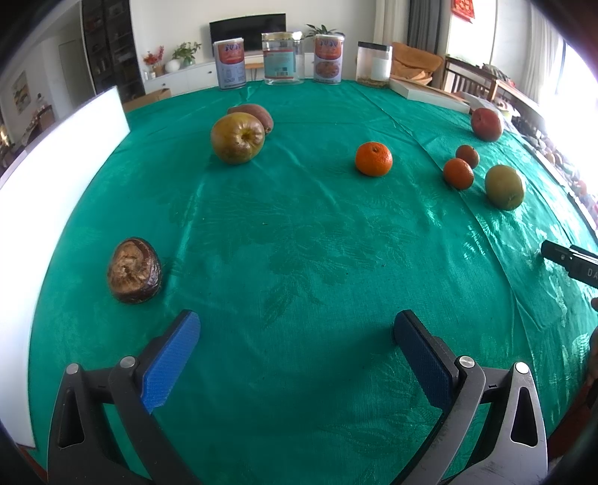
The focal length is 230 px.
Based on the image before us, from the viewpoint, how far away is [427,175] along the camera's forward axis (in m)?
0.190

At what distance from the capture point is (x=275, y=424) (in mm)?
79

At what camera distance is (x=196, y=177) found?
18.6 centimetres

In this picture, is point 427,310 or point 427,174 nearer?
point 427,310

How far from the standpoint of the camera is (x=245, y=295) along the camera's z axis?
11.9 centimetres

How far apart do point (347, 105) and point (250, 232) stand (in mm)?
288

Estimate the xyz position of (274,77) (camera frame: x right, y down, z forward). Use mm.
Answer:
(-45, -350, 381)

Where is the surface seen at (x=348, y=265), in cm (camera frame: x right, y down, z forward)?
(3.0, 1.1, 13.0)

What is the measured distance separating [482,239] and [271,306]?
0.169 meters

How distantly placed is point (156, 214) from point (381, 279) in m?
0.170

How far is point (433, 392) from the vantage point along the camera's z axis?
61 millimetres

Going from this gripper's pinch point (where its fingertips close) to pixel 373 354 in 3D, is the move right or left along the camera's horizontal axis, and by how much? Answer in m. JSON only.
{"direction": "right", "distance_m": 0.038}

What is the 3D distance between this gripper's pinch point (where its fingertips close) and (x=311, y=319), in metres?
0.021

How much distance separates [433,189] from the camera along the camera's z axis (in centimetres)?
17.7

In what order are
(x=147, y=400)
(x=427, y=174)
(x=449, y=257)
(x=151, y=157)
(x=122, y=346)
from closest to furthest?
(x=147, y=400)
(x=122, y=346)
(x=449, y=257)
(x=427, y=174)
(x=151, y=157)

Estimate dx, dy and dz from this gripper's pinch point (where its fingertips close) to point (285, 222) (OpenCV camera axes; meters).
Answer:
(-0.007, -0.051, 0.021)

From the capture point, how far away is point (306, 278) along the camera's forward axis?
0.125 meters

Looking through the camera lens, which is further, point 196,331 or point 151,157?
point 151,157

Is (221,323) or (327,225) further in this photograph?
(327,225)

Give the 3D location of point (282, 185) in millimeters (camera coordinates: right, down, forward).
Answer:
(-10, -47, 174)

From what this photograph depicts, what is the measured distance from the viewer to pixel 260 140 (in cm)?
18.1

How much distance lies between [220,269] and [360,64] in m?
0.549

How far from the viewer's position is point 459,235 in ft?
0.474

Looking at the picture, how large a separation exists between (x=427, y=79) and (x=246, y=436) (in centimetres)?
211.3

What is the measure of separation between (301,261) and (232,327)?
0.174 ft

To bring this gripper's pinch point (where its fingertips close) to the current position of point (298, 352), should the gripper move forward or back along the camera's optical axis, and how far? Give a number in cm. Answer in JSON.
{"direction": "back", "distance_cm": 3.0}

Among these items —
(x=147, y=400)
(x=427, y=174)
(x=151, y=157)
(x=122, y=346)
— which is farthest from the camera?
(x=151, y=157)
